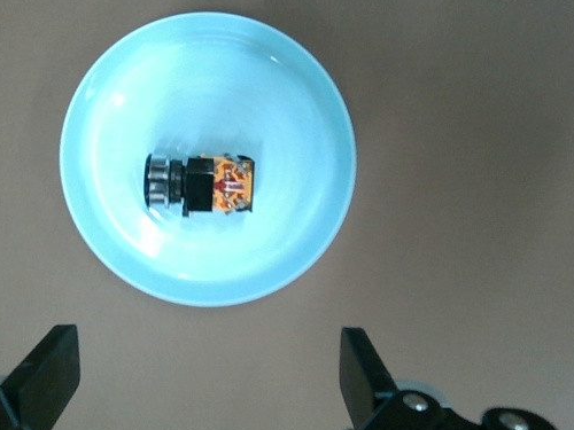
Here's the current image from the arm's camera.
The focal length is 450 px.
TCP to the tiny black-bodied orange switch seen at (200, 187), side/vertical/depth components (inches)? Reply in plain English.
Should be 0.5 in left, 2.0 in up and 4.2 in forward.
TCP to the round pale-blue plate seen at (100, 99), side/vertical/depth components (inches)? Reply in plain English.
Should be 3.0 in left, 4.1 in up and 4.9 in forward.
